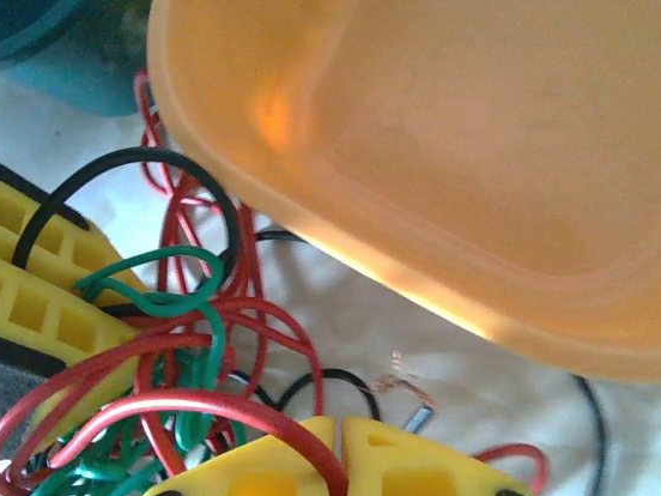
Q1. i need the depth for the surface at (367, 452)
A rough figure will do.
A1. Approximately 7 centimeters.

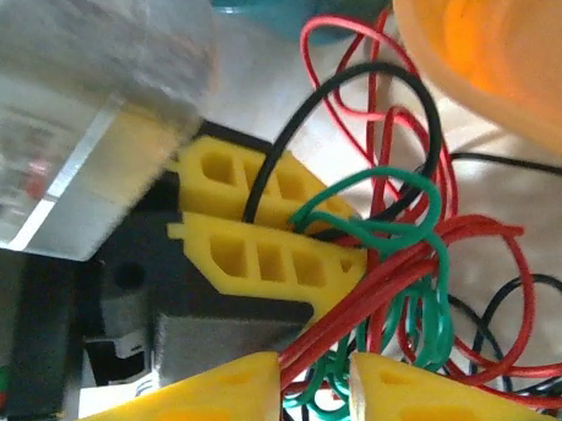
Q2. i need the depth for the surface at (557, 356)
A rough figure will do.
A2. Approximately 17 centimeters.

